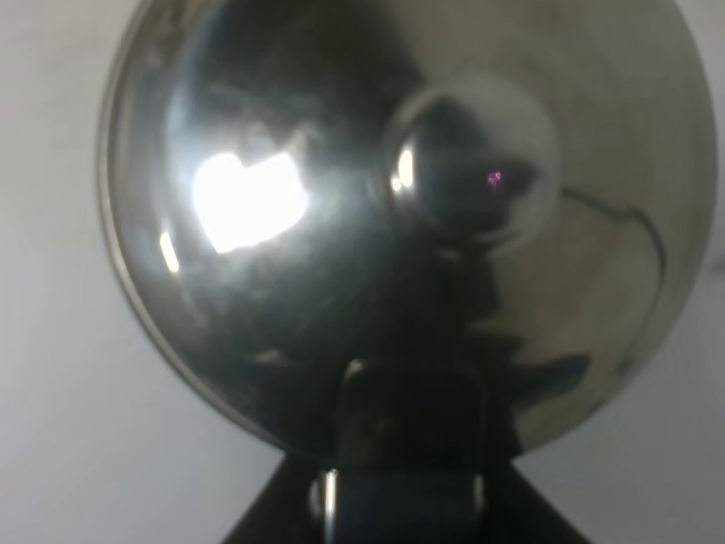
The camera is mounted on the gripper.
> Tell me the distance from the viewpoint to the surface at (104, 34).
Roughly 212 millimetres.
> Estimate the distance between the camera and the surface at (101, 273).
Maybe 215 millimetres.
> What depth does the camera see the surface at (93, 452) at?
216 millimetres from the camera.
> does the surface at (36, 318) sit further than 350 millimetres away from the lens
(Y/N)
N
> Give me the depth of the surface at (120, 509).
218 millimetres or so.
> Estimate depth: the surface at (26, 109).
209 millimetres from the camera.
